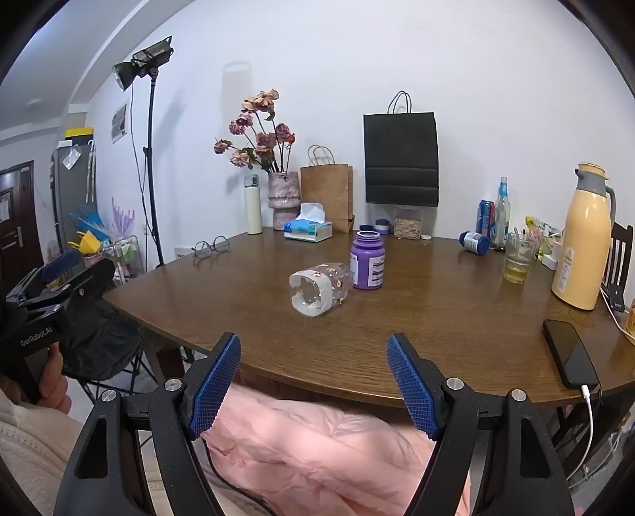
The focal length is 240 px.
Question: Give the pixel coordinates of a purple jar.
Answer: x=367, y=260

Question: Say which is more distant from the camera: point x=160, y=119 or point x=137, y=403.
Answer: point x=160, y=119

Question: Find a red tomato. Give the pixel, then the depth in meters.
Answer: not in this picture

